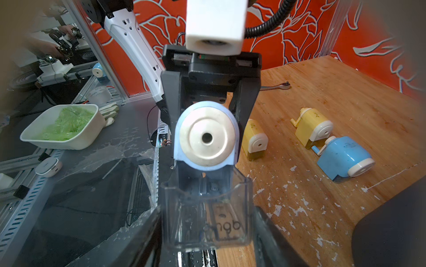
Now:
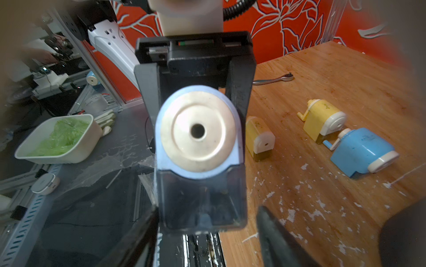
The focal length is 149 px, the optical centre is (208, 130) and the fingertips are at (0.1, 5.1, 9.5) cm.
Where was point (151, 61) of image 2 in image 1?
[174, 66]
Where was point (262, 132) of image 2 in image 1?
[257, 133]
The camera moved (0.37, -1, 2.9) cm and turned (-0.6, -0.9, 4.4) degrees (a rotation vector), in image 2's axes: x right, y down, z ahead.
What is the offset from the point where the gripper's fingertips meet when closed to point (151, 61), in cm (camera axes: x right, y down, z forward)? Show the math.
Match in image 1: (174, 66)
Lens distortion: small, but non-square pixels can throw off triangulation
Depth ~ 12.7 cm
Right of the camera ~ -4.9 cm
Down from the camera ~ -5.5 cm
From the fingertips = (right, down, depth) - fingertips = (-4.9, -5.5, 12.7) - (0.1, 5.1, 9.5) = (-5.0, -10.6, 3.2) cm
Would closing now pinch that exact spot? no
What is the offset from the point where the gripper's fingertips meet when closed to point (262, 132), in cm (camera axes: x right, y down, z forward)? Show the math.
Match in image 1: (257, 133)
Lens distortion: small
With the camera's turn undone = (257, 133) rotated by (0.6, 0.9, -4.4) degrees = (260, 128)
Shift in y = 128 - 132 = -4 px, too small to triangulate
Depth ~ 32.9 cm
Right of the camera = (x - centre x) * depth / focal length = (262 - 208) * 32.9 / 149 = 11.9 cm
Down from the camera = (y - centre y) * depth / focal length = (132 - 130) * 32.9 / 149 = 0.4 cm
From the fingertips = (right, down, depth) - fingertips = (11.9, 0.4, 32.9) - (0.1, 5.1, 9.5) = (11.8, -4.7, 23.4) cm
Would closing now pinch that exact spot? no
